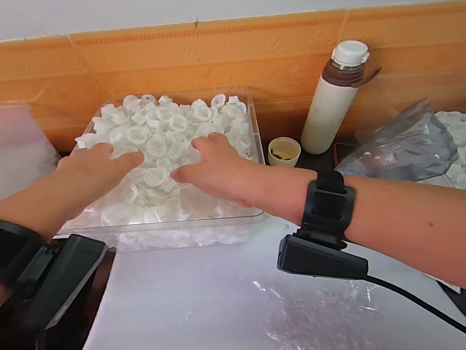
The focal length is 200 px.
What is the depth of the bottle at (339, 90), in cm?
39.3
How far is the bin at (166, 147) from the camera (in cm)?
37.7
